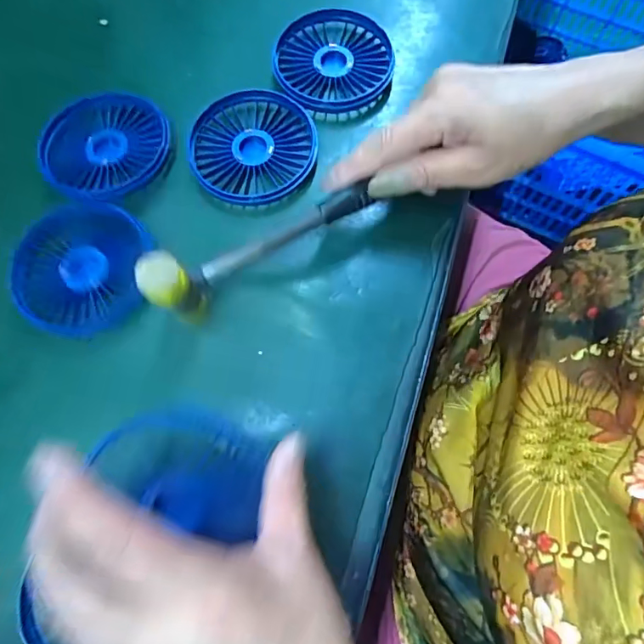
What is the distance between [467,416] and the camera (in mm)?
314

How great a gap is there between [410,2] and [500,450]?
1.123ft

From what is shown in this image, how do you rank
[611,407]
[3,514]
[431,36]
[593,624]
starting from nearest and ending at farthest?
[593,624], [611,407], [3,514], [431,36]

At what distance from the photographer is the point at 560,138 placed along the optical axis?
0.255 metres

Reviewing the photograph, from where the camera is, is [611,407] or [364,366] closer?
[611,407]

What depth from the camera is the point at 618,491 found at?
17.4 cm

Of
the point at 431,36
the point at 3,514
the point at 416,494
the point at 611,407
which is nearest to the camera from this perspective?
the point at 611,407

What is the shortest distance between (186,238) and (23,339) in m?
0.118

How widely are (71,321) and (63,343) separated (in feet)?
0.047

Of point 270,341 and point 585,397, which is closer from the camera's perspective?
point 585,397

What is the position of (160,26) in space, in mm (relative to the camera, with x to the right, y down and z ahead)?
(-140, -256, 418)

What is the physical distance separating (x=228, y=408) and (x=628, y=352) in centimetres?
20.7

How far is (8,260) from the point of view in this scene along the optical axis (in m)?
0.310

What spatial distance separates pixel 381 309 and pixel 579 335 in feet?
0.389

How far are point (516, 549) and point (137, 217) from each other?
283mm

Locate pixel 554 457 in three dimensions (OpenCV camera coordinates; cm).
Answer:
(9.9, 5.8, 20.5)

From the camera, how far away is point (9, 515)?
268 millimetres

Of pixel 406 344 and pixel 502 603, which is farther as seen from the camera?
pixel 406 344

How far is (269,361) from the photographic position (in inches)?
11.86

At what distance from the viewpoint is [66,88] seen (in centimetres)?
39.1

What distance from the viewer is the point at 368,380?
29.9 centimetres

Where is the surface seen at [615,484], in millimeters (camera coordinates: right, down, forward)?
(107, 59, 176)

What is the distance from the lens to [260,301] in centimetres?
31.1
